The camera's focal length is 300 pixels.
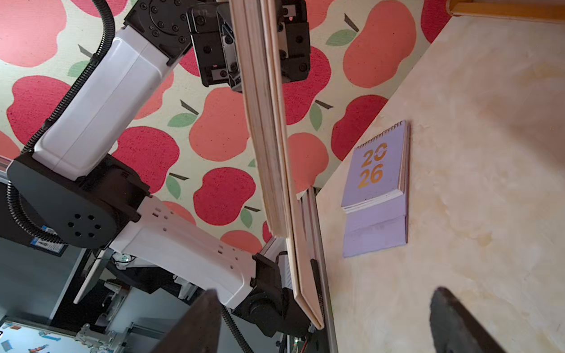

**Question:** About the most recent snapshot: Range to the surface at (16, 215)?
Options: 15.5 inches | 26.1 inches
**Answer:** 15.5 inches

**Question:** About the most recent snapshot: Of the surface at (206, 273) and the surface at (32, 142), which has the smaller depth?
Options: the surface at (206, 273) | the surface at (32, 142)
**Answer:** the surface at (32, 142)

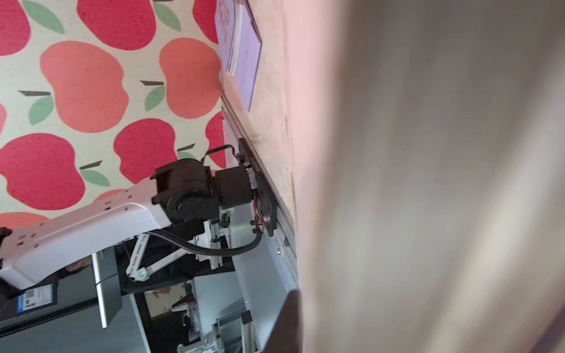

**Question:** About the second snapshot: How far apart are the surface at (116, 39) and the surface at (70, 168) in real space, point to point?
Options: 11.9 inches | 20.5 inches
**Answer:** 11.9 inches

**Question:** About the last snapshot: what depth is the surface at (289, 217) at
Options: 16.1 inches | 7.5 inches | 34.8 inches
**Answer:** 16.1 inches

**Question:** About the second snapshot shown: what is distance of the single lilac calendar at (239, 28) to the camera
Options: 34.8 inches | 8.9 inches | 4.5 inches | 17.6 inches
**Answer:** 17.6 inches

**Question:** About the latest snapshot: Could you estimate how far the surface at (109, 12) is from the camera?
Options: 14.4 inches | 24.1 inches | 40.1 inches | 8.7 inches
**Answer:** 24.1 inches

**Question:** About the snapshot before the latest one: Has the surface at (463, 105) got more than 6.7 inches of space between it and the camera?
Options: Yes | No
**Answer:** Yes

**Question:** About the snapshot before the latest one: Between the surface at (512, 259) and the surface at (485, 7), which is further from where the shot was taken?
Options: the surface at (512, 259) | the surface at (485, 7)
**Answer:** the surface at (485, 7)

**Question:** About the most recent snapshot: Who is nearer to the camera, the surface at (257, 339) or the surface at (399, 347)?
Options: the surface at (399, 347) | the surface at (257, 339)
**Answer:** the surface at (399, 347)

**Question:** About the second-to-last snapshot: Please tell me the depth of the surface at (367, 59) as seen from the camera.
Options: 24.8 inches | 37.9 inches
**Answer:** 24.8 inches

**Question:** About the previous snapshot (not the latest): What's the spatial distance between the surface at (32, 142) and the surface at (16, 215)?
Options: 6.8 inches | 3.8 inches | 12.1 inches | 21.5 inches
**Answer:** 3.8 inches

